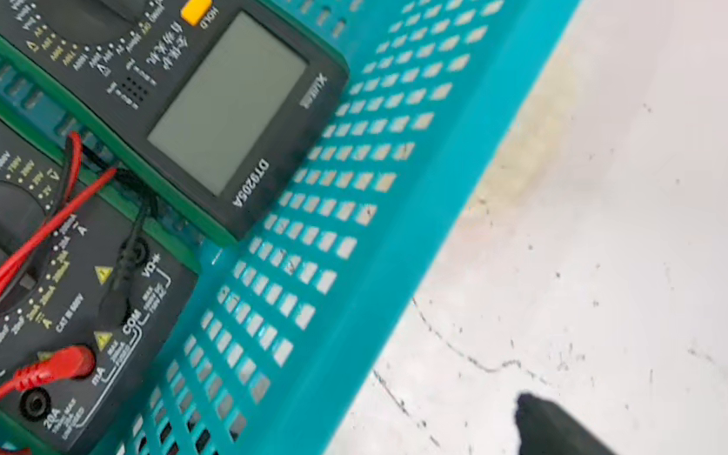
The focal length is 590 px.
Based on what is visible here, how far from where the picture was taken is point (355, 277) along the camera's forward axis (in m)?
0.158

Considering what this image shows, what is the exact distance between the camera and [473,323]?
27.8 centimetres

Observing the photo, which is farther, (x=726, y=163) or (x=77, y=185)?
(x=726, y=163)

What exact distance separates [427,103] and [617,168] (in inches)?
5.91

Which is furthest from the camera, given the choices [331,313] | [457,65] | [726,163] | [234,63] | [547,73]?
[726,163]

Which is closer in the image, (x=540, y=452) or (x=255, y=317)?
(x=540, y=452)

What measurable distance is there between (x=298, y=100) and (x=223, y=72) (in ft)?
0.104

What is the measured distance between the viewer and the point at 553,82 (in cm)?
29.4

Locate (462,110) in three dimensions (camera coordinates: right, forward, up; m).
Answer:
(0.025, 0.165, 0.030)

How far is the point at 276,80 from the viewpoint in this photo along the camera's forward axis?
0.227 m

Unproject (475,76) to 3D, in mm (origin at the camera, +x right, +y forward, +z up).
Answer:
(30, 169, 40)

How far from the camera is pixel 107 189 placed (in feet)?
0.660

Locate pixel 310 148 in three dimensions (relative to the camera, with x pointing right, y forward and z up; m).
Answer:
(-0.022, 0.233, 0.030)

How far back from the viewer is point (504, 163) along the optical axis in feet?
0.936

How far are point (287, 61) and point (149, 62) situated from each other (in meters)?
0.055

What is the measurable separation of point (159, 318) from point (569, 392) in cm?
17.8

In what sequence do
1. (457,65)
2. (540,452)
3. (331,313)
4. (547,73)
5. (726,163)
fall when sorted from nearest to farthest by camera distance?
(540,452), (331,313), (457,65), (547,73), (726,163)

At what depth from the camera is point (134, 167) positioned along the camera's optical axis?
21.2cm

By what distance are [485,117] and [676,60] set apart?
0.193 m

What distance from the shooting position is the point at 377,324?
0.509 ft

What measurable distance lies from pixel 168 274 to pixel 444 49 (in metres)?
0.119

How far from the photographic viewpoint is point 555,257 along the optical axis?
0.290 m

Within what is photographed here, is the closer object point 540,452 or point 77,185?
point 540,452
